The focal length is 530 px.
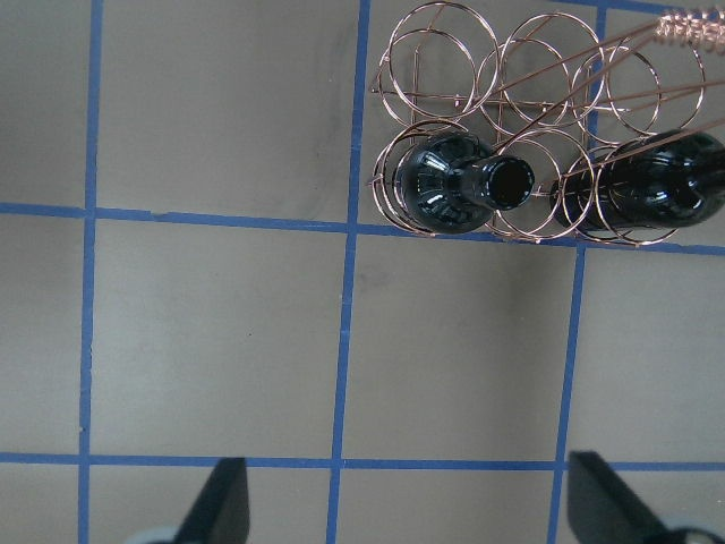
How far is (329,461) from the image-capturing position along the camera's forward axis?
0.535 metres

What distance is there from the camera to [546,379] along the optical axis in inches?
21.70

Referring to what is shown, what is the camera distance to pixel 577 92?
522mm

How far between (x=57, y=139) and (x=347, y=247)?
0.929ft

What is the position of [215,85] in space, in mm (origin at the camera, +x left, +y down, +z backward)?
(137, -175, -488)

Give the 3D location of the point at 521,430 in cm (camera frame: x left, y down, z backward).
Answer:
(-16.6, 16.4, -55.4)

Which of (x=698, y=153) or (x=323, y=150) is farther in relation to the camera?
(x=323, y=150)

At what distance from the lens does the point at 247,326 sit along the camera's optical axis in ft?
1.685

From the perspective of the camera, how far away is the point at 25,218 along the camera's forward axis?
0.482m

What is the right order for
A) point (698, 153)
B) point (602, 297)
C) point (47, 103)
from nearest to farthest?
point (698, 153)
point (47, 103)
point (602, 297)

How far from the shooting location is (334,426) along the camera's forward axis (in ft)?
1.746

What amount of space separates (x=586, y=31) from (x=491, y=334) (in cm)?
31.7

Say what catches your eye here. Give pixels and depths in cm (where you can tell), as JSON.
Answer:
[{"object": "basket", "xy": [452, 45]}, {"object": "bottle", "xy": [452, 181], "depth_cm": 33.0}]

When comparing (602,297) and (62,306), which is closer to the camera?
(62,306)

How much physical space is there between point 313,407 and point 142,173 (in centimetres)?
27.8

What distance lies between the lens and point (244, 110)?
0.493 m

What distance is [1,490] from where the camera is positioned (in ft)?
1.654

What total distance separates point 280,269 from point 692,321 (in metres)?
0.440
